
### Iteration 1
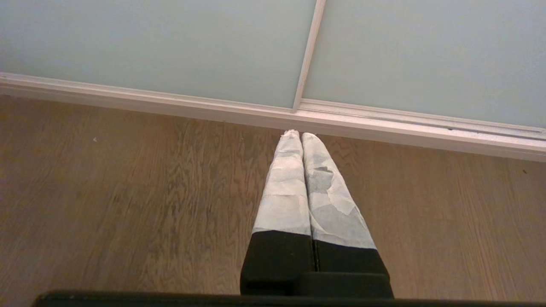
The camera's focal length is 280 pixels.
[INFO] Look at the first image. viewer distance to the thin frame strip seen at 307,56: 56.8 cm
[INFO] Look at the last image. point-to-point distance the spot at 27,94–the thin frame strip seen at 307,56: 78.4 cm

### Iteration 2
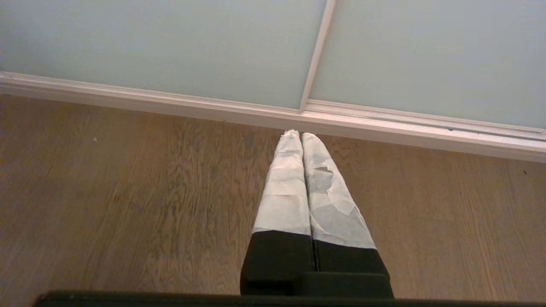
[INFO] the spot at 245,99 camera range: 72.2 cm

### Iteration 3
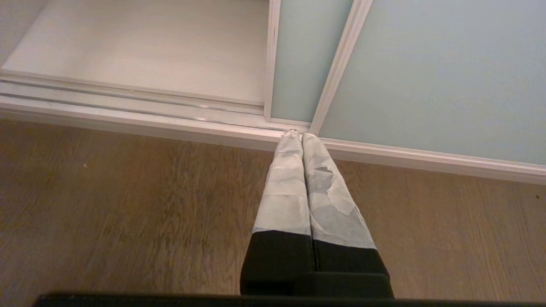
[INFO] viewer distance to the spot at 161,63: 76.0 cm
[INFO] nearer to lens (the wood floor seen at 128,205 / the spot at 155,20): the wood floor seen at 128,205

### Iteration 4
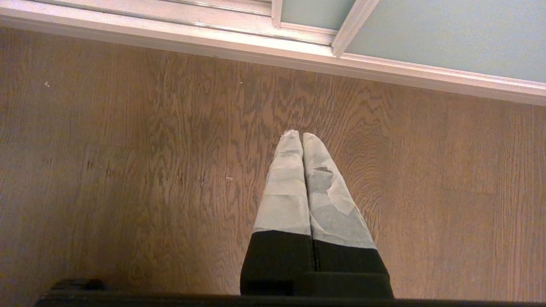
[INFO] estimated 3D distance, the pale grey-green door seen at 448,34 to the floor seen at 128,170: 61.5 cm
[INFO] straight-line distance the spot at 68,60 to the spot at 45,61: 4.6 cm
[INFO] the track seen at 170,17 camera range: 50.9 cm
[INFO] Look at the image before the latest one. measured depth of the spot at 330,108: 57.8 cm

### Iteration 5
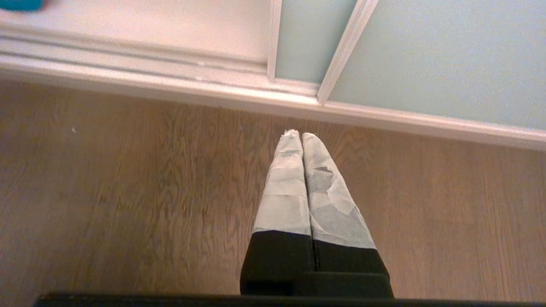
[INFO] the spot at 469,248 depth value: 64.1 cm
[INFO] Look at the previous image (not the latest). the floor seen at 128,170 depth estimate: 56.2 cm
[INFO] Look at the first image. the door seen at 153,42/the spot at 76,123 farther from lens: the spot at 76,123
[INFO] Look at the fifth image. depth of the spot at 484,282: 62.4 cm
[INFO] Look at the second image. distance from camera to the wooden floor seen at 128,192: 68.4 cm
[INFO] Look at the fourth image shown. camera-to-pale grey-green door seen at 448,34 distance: 40.4 cm
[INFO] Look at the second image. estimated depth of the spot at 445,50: 51.8 cm
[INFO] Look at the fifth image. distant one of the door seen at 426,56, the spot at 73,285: the spot at 73,285
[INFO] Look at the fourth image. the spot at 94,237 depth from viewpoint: 55.4 cm
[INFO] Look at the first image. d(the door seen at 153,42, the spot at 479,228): 91.7 cm
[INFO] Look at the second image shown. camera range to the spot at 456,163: 79.7 cm
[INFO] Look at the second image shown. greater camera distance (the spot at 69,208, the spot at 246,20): the spot at 69,208
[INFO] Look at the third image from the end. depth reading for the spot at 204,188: 69.9 cm
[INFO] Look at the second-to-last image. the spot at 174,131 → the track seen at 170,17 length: 21.6 cm
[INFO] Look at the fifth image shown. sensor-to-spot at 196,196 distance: 62.7 cm
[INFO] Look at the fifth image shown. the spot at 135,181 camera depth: 62.7 cm
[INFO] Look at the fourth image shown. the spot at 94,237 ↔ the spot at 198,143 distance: 28.3 cm
